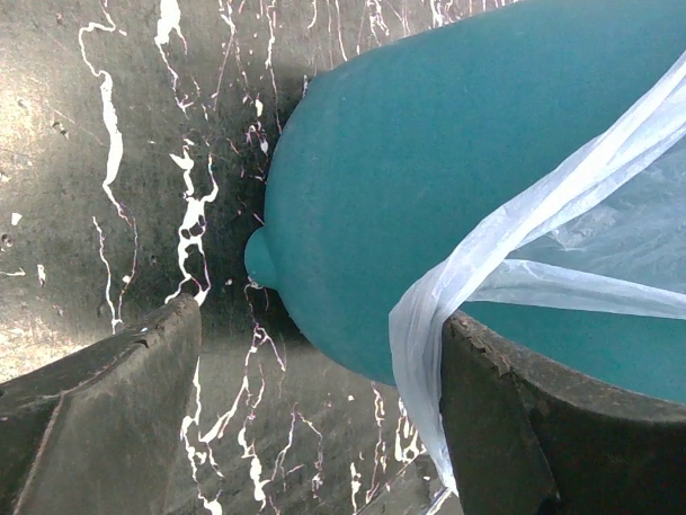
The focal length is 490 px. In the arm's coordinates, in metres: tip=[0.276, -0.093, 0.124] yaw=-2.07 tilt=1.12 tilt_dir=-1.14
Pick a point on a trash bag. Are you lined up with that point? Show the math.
Trash bag: at (655, 230)
Where the gripper would land if lowered straight down: (118, 276)
Offset right in the picture ≈ 0.066 m
Offset up in the picture ≈ 0.023 m
Picture right, in the arm's axes = (cos(yaw), sin(yaw)) = (cos(-2.07), sin(-2.07)) = (-0.479, -0.878)
Picture up, in the arm's axes = (-sin(yaw), cos(yaw)) = (0.878, -0.479)
Move = offset right · picture right + offset up · picture up = 0.066 · (-0.479, -0.878) + 0.023 · (0.878, -0.479) = (-0.011, -0.069) m
New position = tip + move = (0.276, -0.093) + (-0.011, -0.069) = (0.265, -0.162) m
Distance to move = √((-0.011)² + (-0.069)²) = 0.070 m
Lined up (within 0.02 m)? 0.070 ≥ 0.02, so no
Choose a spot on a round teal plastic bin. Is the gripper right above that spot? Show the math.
Round teal plastic bin: at (428, 129)
Where the gripper would land if lowered straight down: (118, 276)
Offset right in the picture ≈ 0.070 m
Offset up in the picture ≈ 0.063 m
Picture right, in the arm's axes = (cos(yaw), sin(yaw)) = (cos(-2.07), sin(-2.07)) = (-0.479, -0.878)
Picture up, in the arm's axes = (-sin(yaw), cos(yaw)) = (0.878, -0.479)
Move = offset right · picture right + offset up · picture up = 0.070 · (-0.479, -0.878) + 0.063 · (0.878, -0.479) = (0.022, -0.092) m
New position = tip + move = (0.276, -0.093) + (0.022, -0.092) = (0.298, -0.185) m
Distance to move = √(0.022² + (-0.092)²) = 0.095 m
Lined up (within 0.02 m)? 0.095 ≥ 0.02, so no
